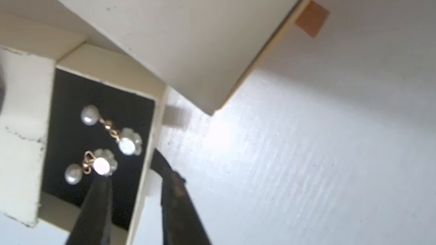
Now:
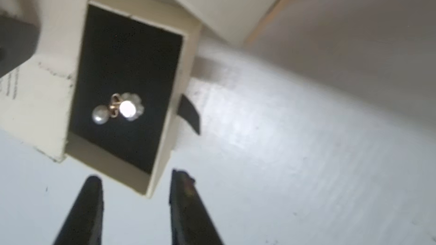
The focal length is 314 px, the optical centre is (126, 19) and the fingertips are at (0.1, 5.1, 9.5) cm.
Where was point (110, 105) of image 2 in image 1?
[84, 163]
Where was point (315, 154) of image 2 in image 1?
[281, 194]
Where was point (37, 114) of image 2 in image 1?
[6, 180]
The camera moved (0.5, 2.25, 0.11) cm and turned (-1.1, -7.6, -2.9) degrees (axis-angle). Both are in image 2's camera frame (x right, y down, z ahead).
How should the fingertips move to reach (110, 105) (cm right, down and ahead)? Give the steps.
Same point in image 1: (84, 163)
Lens distortion: small
Corrected for the turn = (84, 163) rotated by (1.1, 7.6, 2.9) degrees = (119, 153)
Parallax in y = 153 - 105 = 48 px
Pixels from centre = 153 - 19 = 134 px
Depth = (focal length × move down - pixels from centre × move ahead) / parallax = (314 × 2.25 - 134 × 0.11) / 48 = (706.5 - 14.74) / 48 = 691.76 / 48 = 14.4 cm
Right of the camera ≈ -0.7 cm
Down from the camera ≈ 3.7 cm
From the fingertips = (right, down, depth) - fingertips = (-0.7, 3.7, 14.4) - (0.1, 5.1, 9.5) = (-0.8, -1.4, 4.9) cm
Between the fingers? no
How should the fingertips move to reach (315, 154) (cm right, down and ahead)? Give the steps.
Same point in image 1: (281, 194)
Lens distortion: small
Corrected for the turn = (281, 194) rotated by (1.1, 7.6, 2.9) degrees = (325, 208)
Parallax in y = 208 - 154 = 54 px
Pixels from centre = 208 - 19 = 189 px
Depth = (focal length × move down - pixels from centre × move ahead) / parallax = (314 × 2.25 - 189 × 0.11) / 54 = (706.5 - 20.79) / 54 = 685.71 / 54 = 12.7 cm
Right of the camera ≈ 7.7 cm
Down from the camera ≈ 5.1 cm
From the fingertips = (right, down, depth) - fingertips = (7.7, 5.1, 12.7) - (0.1, 5.1, 9.5) = (7.6, 0.0, 3.2) cm
Between the fingers? no
